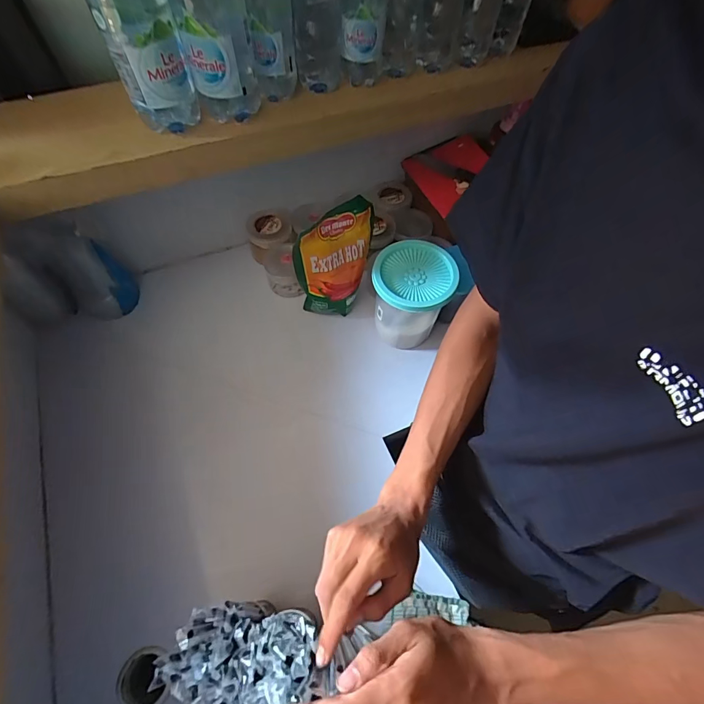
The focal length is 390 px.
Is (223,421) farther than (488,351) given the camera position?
Yes

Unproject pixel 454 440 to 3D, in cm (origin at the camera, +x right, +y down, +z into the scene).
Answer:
(11.2, 9.7, 42.6)

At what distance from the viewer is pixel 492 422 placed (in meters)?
0.422

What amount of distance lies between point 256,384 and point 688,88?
641mm

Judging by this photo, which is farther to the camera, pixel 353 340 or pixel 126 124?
pixel 353 340

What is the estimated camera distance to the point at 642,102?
0.218 meters

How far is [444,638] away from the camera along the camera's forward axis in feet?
0.985

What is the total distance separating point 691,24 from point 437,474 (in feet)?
1.227

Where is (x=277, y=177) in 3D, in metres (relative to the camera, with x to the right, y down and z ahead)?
(-0.126, -0.294, 0.656)

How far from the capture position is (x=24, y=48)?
522mm

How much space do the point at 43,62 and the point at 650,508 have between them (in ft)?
2.800

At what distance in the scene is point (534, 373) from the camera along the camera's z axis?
356mm

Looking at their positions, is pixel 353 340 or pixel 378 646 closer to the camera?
pixel 378 646

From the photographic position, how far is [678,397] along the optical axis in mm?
228

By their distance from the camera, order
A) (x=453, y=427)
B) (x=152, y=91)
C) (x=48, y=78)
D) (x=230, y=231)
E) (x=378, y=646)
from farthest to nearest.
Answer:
1. (x=230, y=231)
2. (x=48, y=78)
3. (x=152, y=91)
4. (x=453, y=427)
5. (x=378, y=646)

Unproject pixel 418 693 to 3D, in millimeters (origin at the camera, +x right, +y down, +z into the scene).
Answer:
(45, 231, 264)

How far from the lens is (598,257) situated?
0.258 meters

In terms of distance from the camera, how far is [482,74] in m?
0.650

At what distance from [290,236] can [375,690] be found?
695mm

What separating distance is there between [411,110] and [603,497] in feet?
1.981

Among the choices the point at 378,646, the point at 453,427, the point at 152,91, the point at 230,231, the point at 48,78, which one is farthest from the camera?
the point at 230,231

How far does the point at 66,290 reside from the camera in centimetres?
68.1

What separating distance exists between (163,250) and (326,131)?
1.240 feet
